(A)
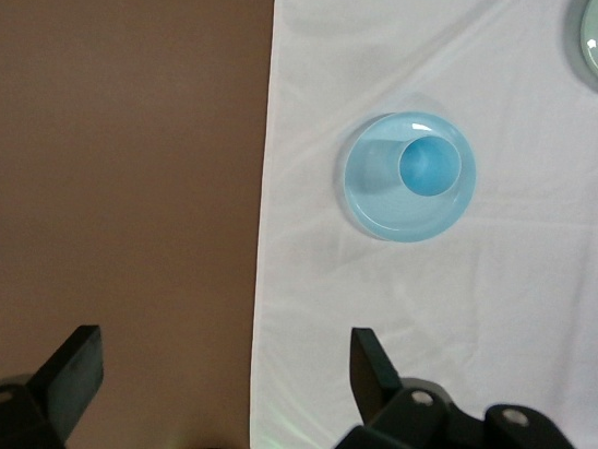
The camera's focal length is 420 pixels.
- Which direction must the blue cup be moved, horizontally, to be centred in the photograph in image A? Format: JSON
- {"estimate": "left"}
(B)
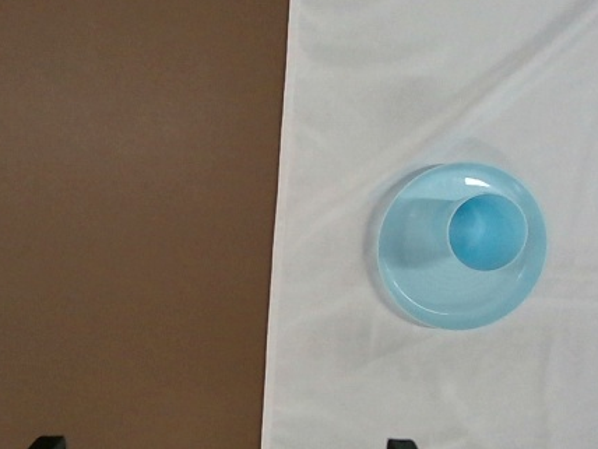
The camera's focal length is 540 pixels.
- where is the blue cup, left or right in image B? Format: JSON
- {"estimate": "right"}
